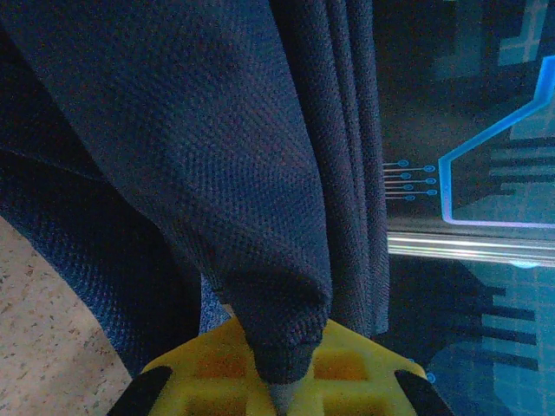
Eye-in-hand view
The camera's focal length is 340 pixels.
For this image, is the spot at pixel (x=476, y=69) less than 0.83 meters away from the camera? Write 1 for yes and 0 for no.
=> 1
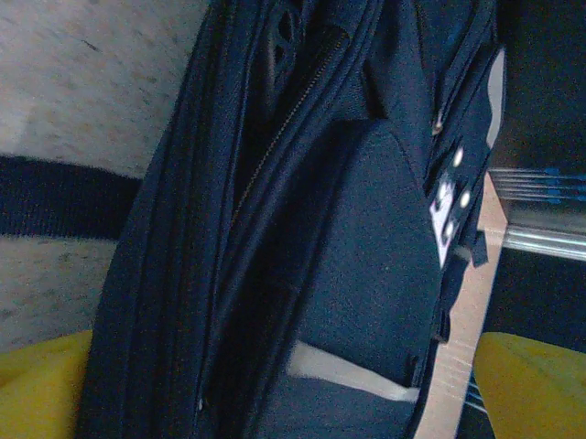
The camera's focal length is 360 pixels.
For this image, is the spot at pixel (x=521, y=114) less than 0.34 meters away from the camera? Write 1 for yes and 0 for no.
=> 0
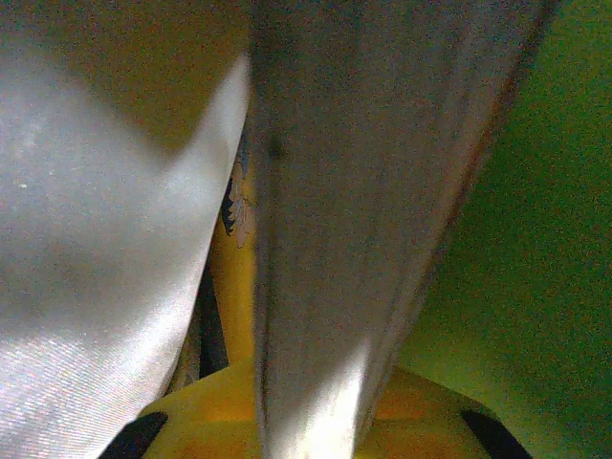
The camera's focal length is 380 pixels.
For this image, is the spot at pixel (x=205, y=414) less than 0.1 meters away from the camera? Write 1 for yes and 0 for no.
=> 1
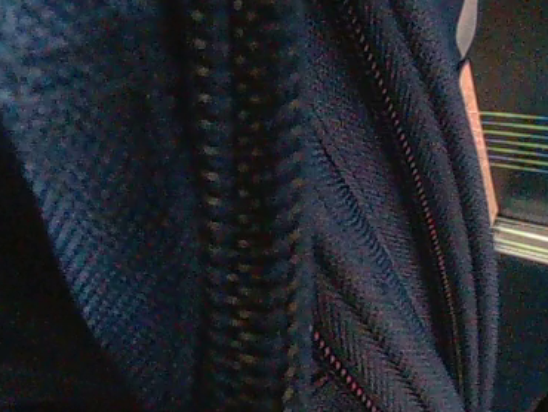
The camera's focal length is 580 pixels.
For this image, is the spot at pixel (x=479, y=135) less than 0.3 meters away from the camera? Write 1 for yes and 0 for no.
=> 0
